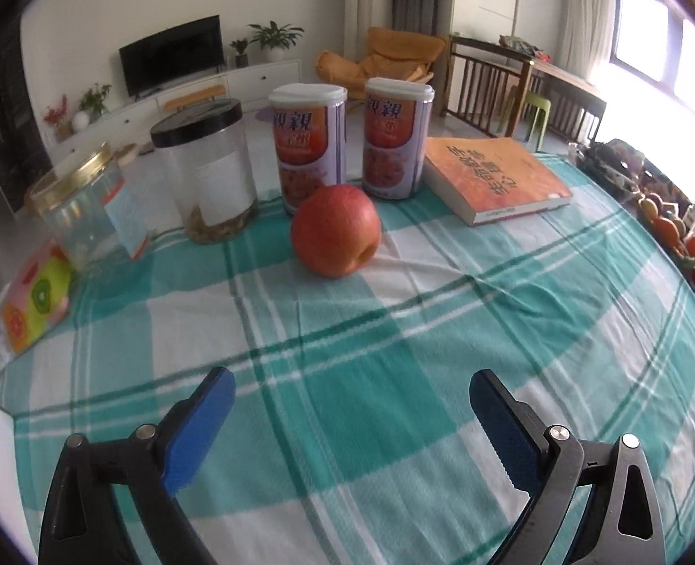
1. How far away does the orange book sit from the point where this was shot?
11.4 inches
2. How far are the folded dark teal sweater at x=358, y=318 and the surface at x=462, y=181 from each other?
I can't tell, because I don't see any folded dark teal sweater.
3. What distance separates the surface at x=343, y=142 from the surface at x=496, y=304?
7.3 inches
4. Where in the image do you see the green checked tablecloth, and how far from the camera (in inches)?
x=402, y=353, 7.3 inches
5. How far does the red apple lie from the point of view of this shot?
7.4 inches
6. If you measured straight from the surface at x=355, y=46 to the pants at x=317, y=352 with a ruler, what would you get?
I can't tell, because I don't see any pants.
